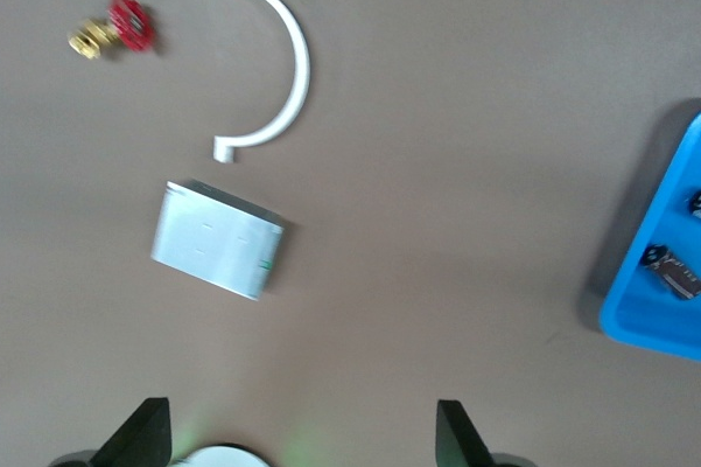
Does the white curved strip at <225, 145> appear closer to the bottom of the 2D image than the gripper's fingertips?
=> No.
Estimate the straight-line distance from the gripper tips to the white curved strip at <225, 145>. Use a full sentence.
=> The gap between the jaw tips and the white curved strip at <225, 145> is about 37.8 centimeters.
